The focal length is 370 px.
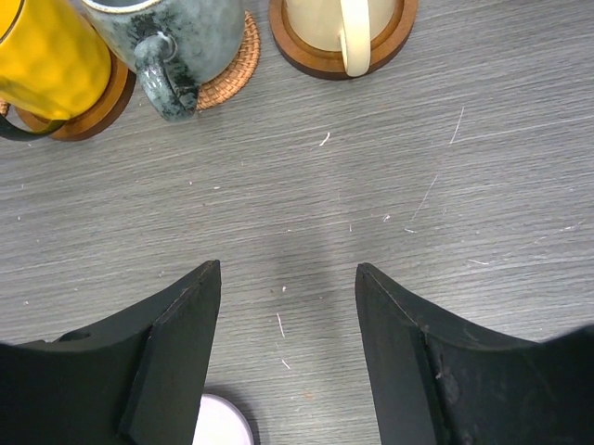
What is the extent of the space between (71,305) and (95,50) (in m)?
0.195

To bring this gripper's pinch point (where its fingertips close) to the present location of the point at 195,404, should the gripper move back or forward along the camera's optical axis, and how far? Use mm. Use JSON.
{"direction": "back", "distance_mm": 37}

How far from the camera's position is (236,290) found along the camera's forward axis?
0.858ft

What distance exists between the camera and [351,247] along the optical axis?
25.3 centimetres

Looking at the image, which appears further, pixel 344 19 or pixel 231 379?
pixel 231 379

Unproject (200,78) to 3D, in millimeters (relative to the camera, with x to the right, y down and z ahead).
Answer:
(-63, -101, 247)

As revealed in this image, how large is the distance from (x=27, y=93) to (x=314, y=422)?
0.961 feet

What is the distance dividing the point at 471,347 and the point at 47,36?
28.7cm

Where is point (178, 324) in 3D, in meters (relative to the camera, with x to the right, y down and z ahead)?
(-0.030, 0.026, 0.096)

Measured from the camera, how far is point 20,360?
44 mm

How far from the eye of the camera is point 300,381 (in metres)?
0.246

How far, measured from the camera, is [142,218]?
281 millimetres

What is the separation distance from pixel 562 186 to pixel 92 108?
0.349 meters

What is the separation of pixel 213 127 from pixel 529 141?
0.740 feet

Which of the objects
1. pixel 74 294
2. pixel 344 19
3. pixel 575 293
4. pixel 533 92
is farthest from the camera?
pixel 74 294

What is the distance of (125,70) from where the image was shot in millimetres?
291

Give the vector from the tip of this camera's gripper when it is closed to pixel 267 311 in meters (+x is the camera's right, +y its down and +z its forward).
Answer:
(-0.015, 0.041, 0.107)

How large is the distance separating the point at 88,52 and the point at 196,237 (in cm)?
15.6

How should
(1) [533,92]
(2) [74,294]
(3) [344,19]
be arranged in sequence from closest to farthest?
(3) [344,19]
(1) [533,92]
(2) [74,294]

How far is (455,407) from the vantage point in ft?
0.202

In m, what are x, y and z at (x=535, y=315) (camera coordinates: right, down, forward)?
(0.154, 0.056, 0.228)

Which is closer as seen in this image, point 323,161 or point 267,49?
point 323,161

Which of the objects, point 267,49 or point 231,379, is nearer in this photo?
point 231,379

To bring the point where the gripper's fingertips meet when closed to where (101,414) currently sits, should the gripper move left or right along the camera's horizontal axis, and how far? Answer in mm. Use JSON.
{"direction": "left", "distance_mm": 30}

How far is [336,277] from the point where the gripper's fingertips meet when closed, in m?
0.109

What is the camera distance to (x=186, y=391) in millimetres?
103

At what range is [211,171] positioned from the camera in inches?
10.95
